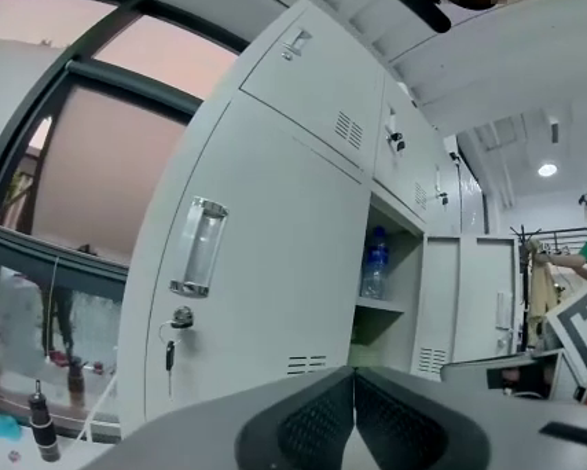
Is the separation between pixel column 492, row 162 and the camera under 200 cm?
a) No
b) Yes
a
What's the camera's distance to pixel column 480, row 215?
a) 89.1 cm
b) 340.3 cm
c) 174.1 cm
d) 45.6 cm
a
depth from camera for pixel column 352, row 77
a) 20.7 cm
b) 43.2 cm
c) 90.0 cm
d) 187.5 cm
b
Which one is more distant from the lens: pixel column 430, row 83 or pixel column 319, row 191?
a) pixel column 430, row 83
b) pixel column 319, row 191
a
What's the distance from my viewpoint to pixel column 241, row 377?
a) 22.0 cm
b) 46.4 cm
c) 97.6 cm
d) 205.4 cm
a
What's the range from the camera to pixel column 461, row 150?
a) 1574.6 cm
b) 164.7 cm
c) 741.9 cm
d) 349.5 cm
d
